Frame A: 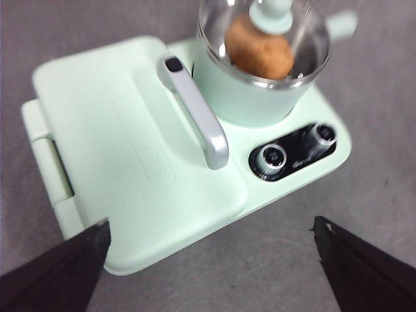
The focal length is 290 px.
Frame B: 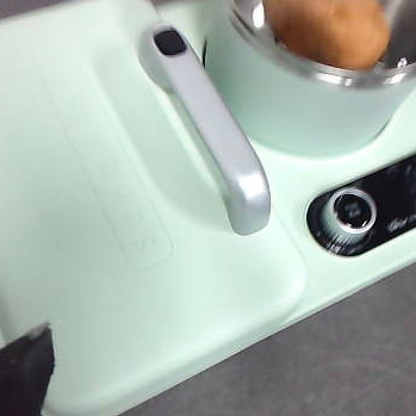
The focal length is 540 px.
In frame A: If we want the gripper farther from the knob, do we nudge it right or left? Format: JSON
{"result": "left"}
